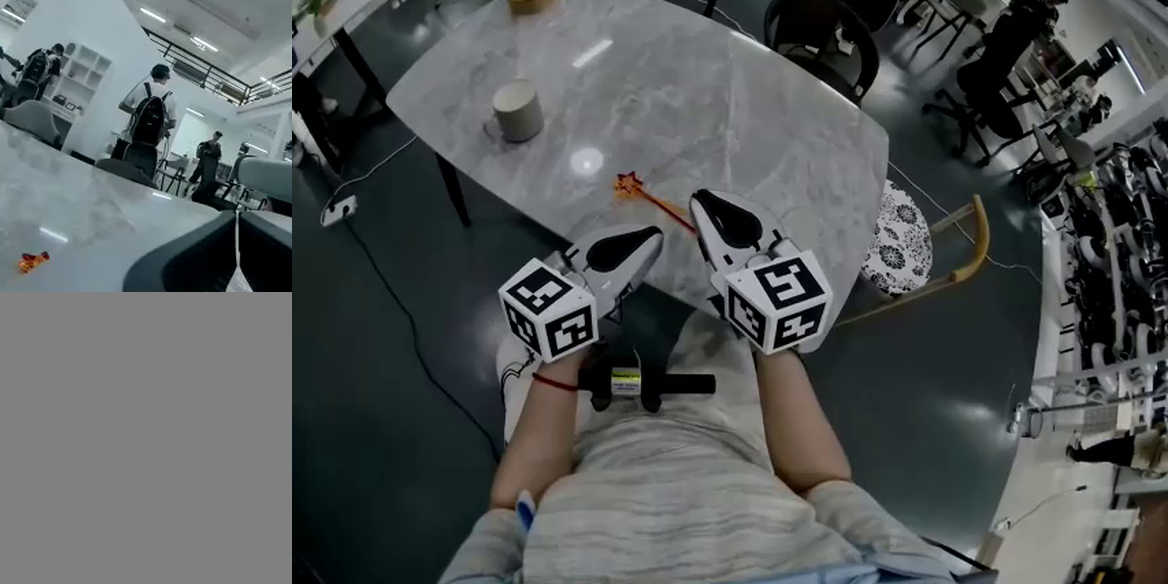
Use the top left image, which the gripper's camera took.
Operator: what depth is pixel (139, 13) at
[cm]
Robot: Approximately 717.2 centimetres.
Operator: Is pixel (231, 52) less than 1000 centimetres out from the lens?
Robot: yes
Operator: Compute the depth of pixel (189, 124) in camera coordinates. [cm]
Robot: It's about 580.3 centimetres away.
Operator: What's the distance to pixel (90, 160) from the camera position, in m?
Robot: About 4.116 metres from the camera.
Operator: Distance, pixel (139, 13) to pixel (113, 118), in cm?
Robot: Around 570.8 centimetres.
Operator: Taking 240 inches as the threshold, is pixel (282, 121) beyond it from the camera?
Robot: no
